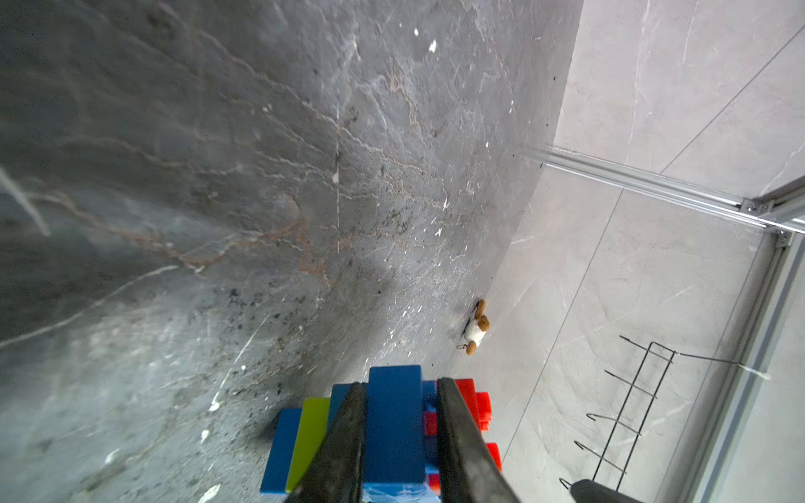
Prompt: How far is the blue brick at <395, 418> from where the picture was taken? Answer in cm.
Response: 8.8 cm

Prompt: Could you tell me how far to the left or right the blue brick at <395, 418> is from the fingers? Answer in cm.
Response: left by 0.2 cm

